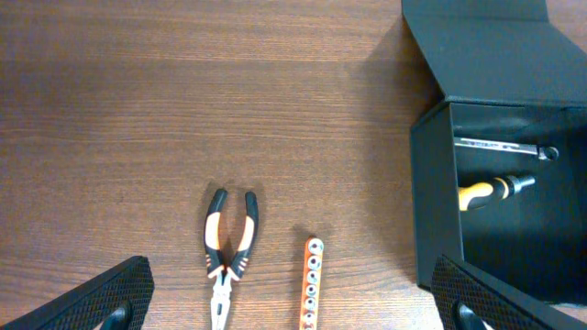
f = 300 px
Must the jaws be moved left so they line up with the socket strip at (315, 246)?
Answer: No.
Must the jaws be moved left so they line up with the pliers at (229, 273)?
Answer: Yes.
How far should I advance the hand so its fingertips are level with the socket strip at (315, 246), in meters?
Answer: Approx. 0.170 m.
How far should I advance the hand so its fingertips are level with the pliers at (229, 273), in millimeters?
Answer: Approx. 151 mm.
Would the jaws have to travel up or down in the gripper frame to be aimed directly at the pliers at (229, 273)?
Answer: Down.
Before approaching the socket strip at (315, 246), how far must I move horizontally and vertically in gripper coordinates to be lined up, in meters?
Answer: Right: 0.022 m, down: 0.139 m.
